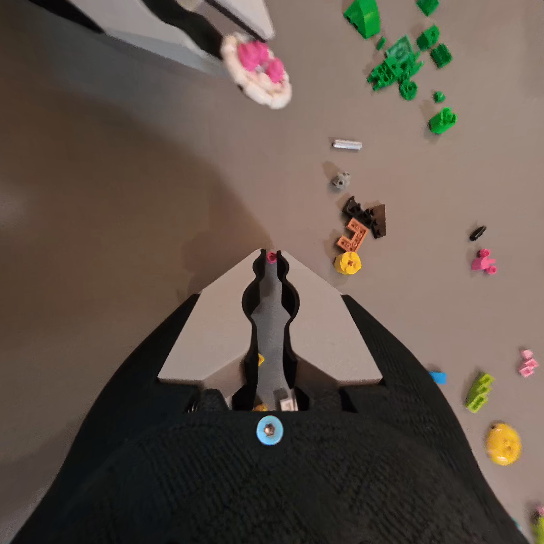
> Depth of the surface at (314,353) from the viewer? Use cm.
Somewhere near 7.2 centimetres.
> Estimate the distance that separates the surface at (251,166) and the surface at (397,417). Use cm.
Just about 15.8 centimetres.
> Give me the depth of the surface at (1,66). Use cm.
13.2 centimetres or so.
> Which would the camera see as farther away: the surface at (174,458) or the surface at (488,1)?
That would be the surface at (488,1).
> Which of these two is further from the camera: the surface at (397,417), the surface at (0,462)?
Probably the surface at (0,462).
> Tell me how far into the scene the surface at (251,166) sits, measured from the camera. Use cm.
It's roughly 16.0 centimetres from the lens.
